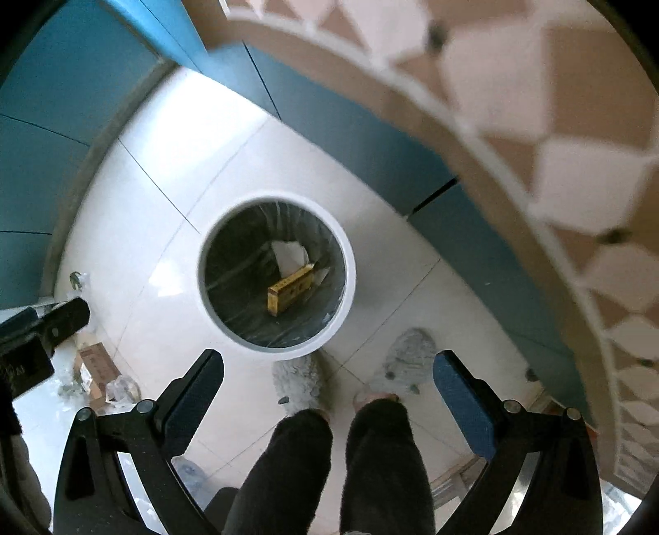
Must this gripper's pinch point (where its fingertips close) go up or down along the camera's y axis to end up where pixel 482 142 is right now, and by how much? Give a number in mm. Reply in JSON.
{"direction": "up", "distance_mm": 104}

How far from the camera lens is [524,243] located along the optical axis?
124 mm

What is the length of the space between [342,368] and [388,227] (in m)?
0.359

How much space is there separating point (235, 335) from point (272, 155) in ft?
1.462

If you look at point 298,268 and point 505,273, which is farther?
point 298,268

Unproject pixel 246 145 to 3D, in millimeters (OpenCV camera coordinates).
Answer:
(-211, -352, 574)

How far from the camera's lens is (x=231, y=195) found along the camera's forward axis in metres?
0.591

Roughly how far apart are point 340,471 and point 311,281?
622mm

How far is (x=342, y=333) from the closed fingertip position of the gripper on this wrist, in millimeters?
481

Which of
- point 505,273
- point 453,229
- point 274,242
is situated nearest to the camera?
point 505,273

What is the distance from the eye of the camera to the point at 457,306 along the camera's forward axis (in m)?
0.566

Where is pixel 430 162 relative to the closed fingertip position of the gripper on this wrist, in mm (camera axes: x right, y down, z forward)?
(102, -154, 92)

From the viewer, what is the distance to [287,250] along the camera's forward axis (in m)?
0.504

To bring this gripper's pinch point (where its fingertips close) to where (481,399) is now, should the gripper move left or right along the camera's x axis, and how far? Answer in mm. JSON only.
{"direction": "right", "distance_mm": 51}

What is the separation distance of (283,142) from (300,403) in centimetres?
64.3

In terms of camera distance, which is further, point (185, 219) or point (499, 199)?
point (185, 219)

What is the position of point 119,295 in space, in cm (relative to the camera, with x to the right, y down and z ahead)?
(-71.2, 5.2, 65.1)

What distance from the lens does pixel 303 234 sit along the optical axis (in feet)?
1.444

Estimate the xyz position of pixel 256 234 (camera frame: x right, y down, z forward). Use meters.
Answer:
(-0.132, -0.084, 0.456)

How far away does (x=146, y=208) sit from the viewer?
24.20 inches

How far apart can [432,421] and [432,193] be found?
0.629 metres

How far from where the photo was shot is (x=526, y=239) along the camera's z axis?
0.389 feet

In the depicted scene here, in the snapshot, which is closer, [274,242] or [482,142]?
[482,142]

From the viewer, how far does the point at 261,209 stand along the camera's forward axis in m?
0.371

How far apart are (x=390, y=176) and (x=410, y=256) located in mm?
261

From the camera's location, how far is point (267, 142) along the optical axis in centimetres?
56.9

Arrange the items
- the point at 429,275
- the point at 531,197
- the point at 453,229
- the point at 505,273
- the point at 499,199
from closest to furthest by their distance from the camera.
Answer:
the point at 531,197
the point at 499,199
the point at 505,273
the point at 453,229
the point at 429,275
